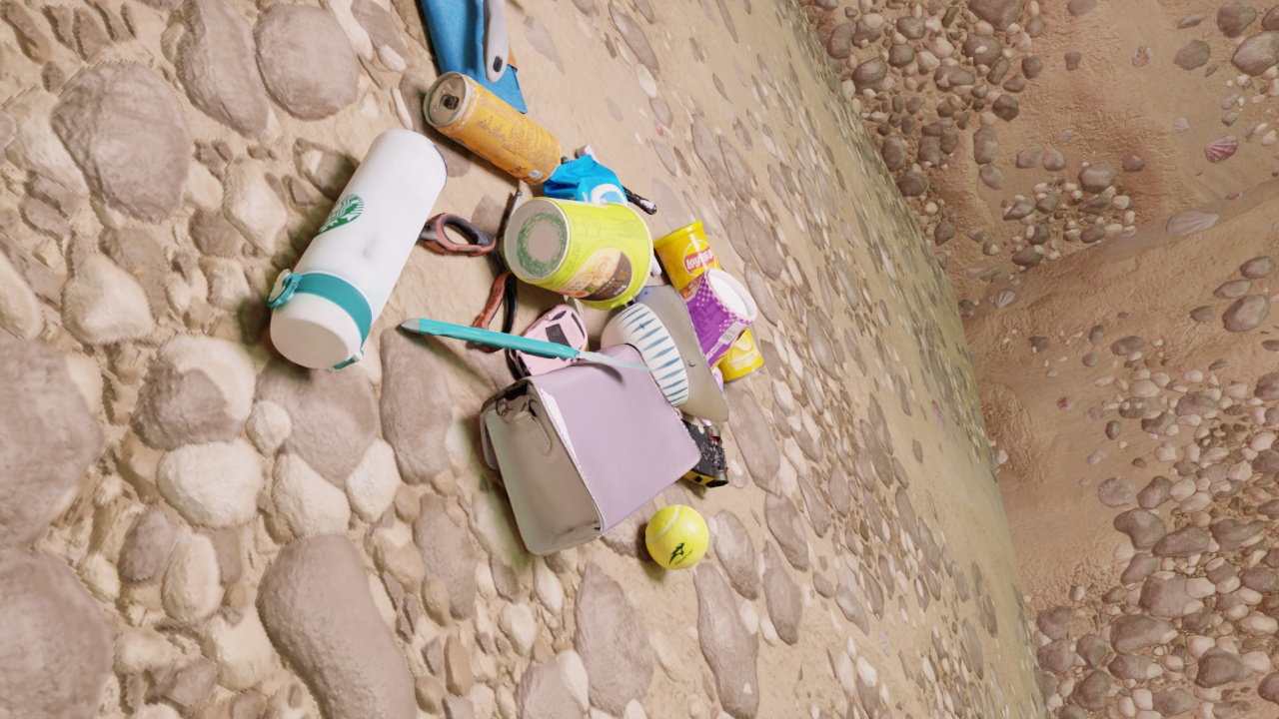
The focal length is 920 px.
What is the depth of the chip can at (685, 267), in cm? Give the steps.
Edge pixels: (674, 229), (741, 378)
Actual size parallel to the image plane ≈ 21.6 cm
Size in pixels = √((741 - 674)² + (378 - 229)²) = 163 px
Depth = focal length × actual size / size in pixels = 920 × 21.6 / 163 = 121.9 cm
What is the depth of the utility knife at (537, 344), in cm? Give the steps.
Edge pixels: (401, 322), (648, 368)
Actual size parallel to the image plane ≈ 21.2 cm
Size in pixels = √((648 - 401)² + (368 - 322)²) = 251 px
Depth = focal length × actual size / size in pixels = 920 × 21.2 / 251 = 77.7 cm
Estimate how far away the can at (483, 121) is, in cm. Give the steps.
Edge pixels: (429, 88), (553, 173)
Actual size parallel to the image plane ≈ 14.8 cm
Size in pixels = √((553 - 429)² + (173 - 88)²) = 150 px
Depth = focal length × actual size / size in pixels = 920 × 14.8 / 150 = 90.8 cm
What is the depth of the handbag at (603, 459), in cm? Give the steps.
Edge pixels: (504, 487), (676, 410)
Actual size parallel to the image plane ≈ 16.9 cm
Size in pixels = √((676 - 504)² + (487 - 410)²) = 188 px
Depth = focal length × actual size / size in pixels = 920 × 16.9 / 188 = 82.7 cm
